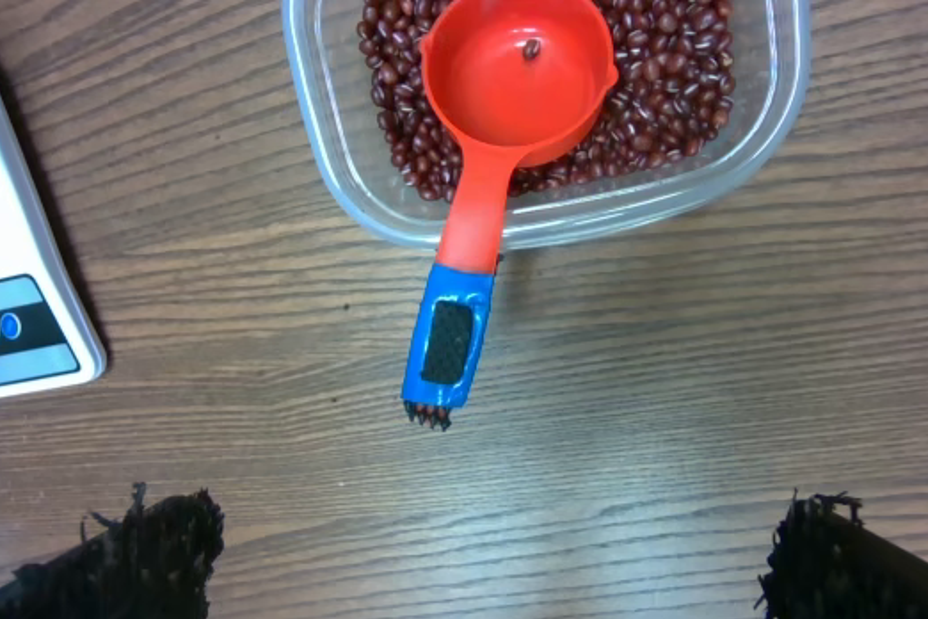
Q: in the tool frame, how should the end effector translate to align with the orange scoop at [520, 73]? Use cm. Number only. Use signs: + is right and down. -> [+0.5, -6.5]
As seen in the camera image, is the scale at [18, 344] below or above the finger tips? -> above
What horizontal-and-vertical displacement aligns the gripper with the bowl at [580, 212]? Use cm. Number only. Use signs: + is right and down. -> [+2.5, -2.3]
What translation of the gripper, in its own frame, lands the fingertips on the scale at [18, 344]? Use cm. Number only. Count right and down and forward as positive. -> [-25.7, +6.7, +19.6]
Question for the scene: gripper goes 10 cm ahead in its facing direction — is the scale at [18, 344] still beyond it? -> yes
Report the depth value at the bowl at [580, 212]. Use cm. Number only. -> 19.2
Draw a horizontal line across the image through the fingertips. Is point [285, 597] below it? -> yes
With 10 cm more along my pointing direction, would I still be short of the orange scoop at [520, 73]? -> yes
